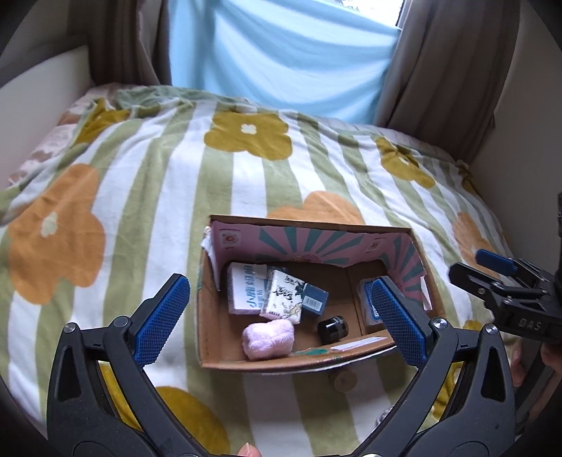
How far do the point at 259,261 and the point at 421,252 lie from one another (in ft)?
0.847

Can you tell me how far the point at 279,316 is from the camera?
236mm

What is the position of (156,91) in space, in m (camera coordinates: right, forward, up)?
(-0.440, 0.576, 0.432)

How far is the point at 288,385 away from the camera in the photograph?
225 millimetres

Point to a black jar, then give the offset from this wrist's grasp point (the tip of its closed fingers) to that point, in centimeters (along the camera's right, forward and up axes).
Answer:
(332,329), offset (6.9, 12.8, -12.0)

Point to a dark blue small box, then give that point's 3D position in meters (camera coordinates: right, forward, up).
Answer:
(314, 299), at (0.046, 0.279, -0.115)

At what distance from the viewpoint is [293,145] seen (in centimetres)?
58.9

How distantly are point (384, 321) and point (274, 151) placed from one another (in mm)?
516

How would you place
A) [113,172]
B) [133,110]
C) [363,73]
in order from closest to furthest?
[113,172] → [133,110] → [363,73]

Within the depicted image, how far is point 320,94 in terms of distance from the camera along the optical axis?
3.137ft

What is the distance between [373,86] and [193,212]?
3.505 feet

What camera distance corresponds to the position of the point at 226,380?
0.701 feet

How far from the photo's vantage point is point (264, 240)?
0.947 ft

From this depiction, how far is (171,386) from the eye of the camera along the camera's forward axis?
18.7 cm

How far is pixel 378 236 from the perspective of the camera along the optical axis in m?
0.309

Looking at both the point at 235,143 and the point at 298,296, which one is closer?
the point at 298,296

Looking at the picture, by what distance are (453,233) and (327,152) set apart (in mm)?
457

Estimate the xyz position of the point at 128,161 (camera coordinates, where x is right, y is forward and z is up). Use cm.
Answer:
(-31.1, 35.1, 11.0)

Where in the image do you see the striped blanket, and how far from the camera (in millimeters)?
(176, 169), 391 millimeters

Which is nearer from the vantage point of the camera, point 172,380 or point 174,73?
point 172,380

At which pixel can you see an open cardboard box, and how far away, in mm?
(207,292), 216 mm
